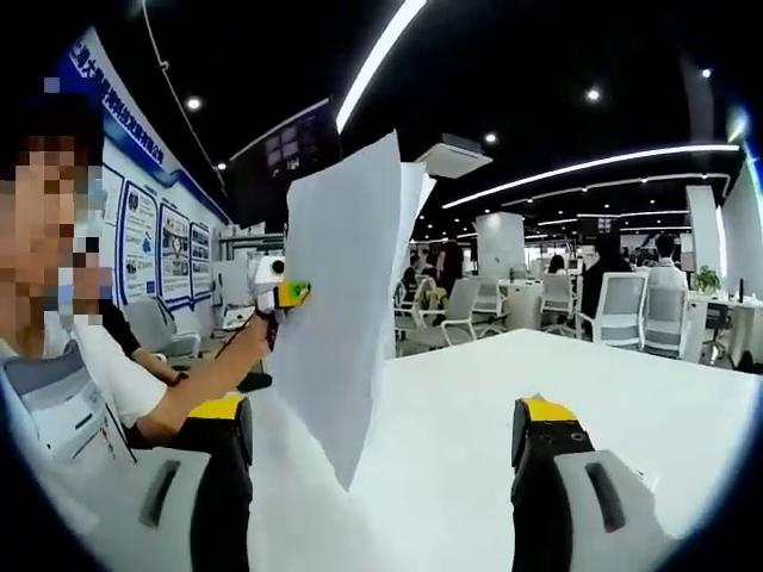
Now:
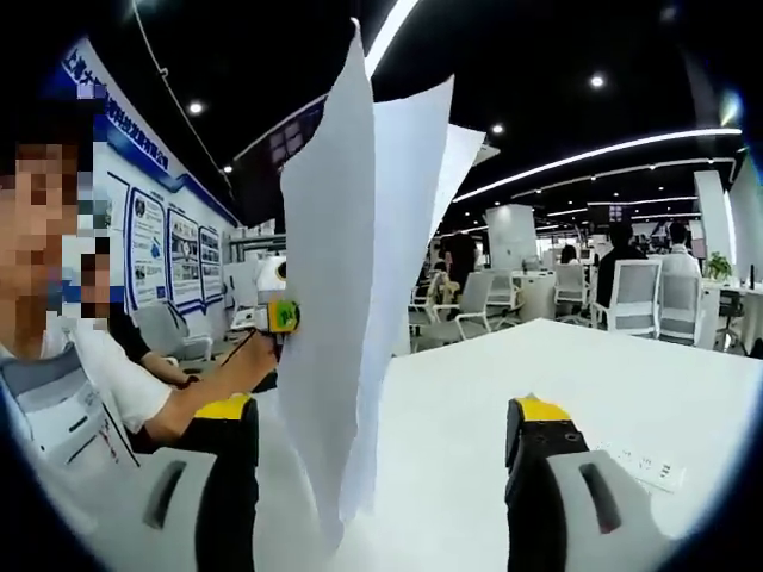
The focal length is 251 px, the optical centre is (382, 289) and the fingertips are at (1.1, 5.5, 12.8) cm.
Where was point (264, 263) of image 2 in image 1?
[257, 261]
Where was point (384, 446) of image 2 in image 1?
[375, 444]
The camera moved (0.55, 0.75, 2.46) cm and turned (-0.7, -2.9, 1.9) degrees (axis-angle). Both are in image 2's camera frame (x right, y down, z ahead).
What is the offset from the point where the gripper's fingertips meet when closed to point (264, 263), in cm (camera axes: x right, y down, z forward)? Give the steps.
Same point in image 1: (257, 261)
Lens distortion: small
With the camera's turn undone = (257, 261) rotated by (0.7, 2.9, -1.9) degrees = (271, 262)
Disparity in x = 271 - 264 = 7 px, too small to triangulate
Depth by eye ~ 29.4 cm
Right of the camera ~ -15.0 cm
Down from the camera ~ -3.3 cm
Offset = (right, down, depth) - fingertips = (-15.0, -3.3, 29.4) - (1.1, 5.5, 12.8) = (-16.1, -8.8, 16.6) cm
Is that point where the fingertips would close? no
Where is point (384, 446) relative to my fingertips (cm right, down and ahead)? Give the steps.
Same point in image 1: (375, 444)
Lens distortion: too large to triangulate
Depth by eye ~ 32.4 cm
Right of the camera ~ 0.4 cm
Down from the camera ~ 23.5 cm
Offset = (right, down, depth) - fingertips = (0.4, 23.5, 32.4) - (1.1, 5.5, 12.8) = (-0.7, 18.0, 19.6) cm
Is that point where the fingertips would close? no
